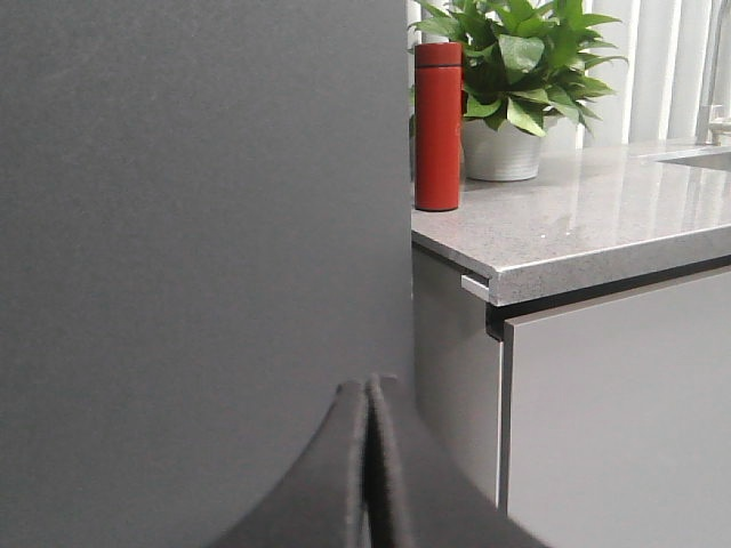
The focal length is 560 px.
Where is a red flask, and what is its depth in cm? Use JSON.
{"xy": [438, 126], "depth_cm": 82.0}
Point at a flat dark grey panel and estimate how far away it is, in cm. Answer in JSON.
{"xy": [194, 228], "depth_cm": 45.4}
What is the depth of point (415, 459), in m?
0.081
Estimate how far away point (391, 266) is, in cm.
59.2
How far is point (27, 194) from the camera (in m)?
0.369
